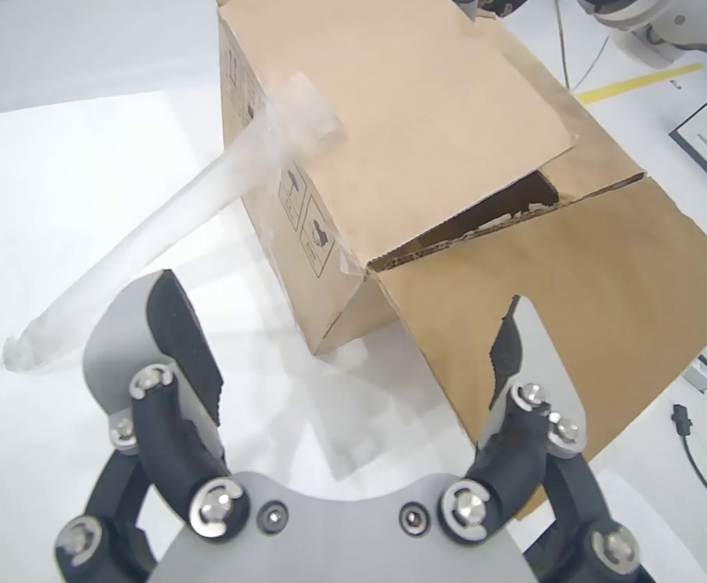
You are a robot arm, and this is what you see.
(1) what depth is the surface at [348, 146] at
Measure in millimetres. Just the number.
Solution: 189
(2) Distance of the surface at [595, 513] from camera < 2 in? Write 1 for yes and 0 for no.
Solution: 0
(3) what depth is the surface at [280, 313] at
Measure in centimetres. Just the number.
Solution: 31.8
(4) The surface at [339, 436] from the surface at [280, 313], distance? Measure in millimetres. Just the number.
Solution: 120
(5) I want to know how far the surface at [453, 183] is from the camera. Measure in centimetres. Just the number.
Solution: 17.8
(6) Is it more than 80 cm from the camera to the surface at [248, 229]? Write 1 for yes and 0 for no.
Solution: 0
